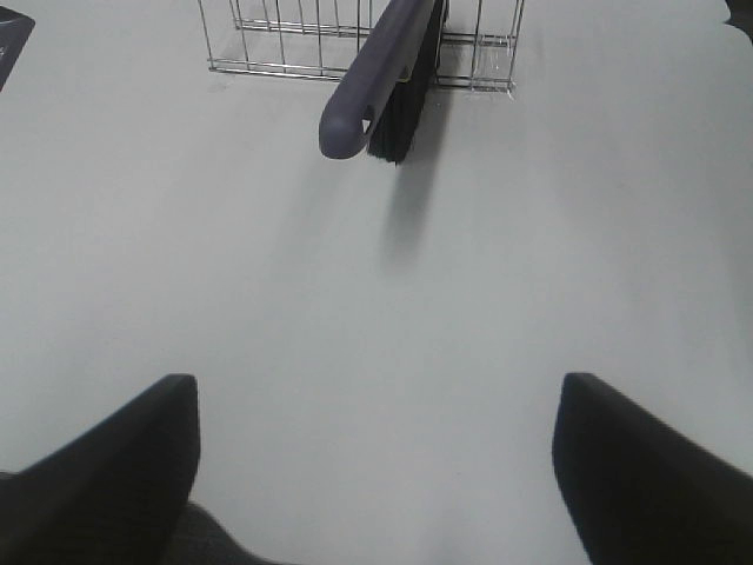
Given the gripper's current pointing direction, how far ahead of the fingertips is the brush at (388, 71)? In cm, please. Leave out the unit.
28.6
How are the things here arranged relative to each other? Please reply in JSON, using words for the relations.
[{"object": "dark-handled brush", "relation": "above", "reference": "white surface"}, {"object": "wire rack", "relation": "on", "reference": "white surface"}, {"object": "dark-handled brush", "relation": "next to", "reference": "wire rack"}]
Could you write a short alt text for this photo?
A brush with a dark handle and black bristles lies on a white surface near a metal wire rack.
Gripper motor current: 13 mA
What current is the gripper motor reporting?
13 mA
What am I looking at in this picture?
It's a mostly empty white surface seen from a gripper's camera, with two blurry dark fingers at the bottom and a dark brush-like object by a wire rack at the top.
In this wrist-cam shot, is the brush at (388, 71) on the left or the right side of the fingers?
right
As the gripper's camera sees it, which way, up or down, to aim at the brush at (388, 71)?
up
